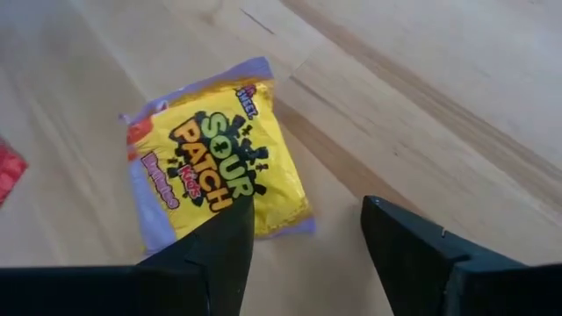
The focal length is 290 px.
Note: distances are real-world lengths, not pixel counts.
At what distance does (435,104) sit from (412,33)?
0.034 m

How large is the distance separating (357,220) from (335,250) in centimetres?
1.5

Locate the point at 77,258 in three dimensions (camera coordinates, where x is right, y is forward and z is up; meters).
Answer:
(-0.107, 0.144, -0.051)

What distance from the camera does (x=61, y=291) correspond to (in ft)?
0.115

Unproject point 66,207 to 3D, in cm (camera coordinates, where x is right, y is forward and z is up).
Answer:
(-12.1, 15.4, -2.7)

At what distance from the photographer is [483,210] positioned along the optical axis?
0.325ft

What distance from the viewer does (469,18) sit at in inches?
4.55

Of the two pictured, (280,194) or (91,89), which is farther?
(91,89)

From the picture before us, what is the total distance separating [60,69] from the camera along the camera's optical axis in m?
0.183

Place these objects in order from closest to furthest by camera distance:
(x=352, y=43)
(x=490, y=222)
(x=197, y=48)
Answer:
(x=490, y=222) < (x=352, y=43) < (x=197, y=48)

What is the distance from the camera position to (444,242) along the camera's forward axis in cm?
6.8

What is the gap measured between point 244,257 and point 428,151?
7.8cm

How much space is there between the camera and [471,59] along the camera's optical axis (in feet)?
0.367

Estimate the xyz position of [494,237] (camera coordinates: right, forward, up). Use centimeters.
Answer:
(7.1, 9.6, -2.7)

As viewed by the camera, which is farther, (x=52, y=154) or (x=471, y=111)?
(x=52, y=154)

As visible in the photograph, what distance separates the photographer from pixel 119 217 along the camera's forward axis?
5.61 inches

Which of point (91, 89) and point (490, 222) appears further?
point (91, 89)

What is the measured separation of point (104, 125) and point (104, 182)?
0.034 m

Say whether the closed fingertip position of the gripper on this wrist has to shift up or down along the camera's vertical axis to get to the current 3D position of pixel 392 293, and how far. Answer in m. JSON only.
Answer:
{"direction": "down", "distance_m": 0.022}

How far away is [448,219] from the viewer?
0.333 ft

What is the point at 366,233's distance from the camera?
104 millimetres

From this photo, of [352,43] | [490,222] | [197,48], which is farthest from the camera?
[197,48]

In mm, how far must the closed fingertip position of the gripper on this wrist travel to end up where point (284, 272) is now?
30

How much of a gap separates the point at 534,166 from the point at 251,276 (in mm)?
112

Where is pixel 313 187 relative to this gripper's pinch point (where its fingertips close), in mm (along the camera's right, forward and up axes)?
(0, 9, 6)

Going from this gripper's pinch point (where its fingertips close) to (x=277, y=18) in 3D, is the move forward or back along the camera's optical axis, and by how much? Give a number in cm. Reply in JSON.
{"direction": "forward", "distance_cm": 3.4}

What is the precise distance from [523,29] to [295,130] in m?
0.096
